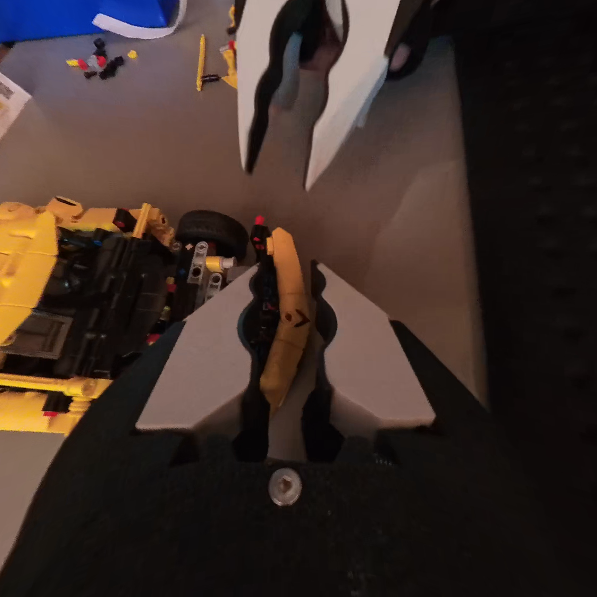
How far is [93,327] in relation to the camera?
130mm

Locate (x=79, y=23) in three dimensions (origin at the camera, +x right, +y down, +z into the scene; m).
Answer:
(-0.251, -0.316, 0.305)

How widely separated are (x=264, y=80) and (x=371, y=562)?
18.0cm

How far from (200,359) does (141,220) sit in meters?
0.11

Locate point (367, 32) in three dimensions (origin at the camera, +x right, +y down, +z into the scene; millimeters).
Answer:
(30, -118, 121)

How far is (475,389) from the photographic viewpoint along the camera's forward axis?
0.15m

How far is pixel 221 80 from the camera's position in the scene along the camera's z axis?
25.8 centimetres

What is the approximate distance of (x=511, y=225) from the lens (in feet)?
0.52

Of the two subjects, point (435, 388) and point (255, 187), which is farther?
point (255, 187)

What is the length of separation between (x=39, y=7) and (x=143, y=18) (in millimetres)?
114

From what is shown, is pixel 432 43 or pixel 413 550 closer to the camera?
pixel 413 550

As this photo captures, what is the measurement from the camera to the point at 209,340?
0.09 metres

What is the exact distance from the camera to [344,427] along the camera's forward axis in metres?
0.07

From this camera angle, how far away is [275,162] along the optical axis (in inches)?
8.50

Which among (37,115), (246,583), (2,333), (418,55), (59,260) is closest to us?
(246,583)

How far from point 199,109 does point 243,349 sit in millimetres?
260

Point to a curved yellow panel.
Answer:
[285, 319]

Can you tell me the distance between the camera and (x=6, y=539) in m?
0.15
